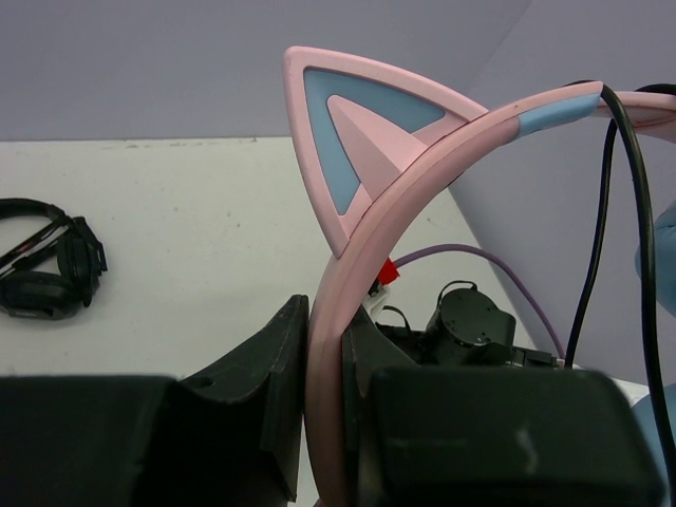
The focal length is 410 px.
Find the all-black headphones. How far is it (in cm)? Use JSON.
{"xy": [34, 295], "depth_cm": 50.7}
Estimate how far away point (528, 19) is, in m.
0.837
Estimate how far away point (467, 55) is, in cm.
89.2
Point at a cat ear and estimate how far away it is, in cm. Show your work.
Pixel: (364, 116)
Edge pixels: (285, 55), (400, 173)
Span in pixels = √((400 - 285)² + (173 - 55)²) = 165 px
Physical span ≈ 4.1 cm
Distance from the camera = focal length × physical span / span in pixels = 410 × 4.1 / 165 = 10.2 cm
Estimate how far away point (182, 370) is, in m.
0.589
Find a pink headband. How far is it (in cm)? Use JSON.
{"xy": [383, 136], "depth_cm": 10.5}
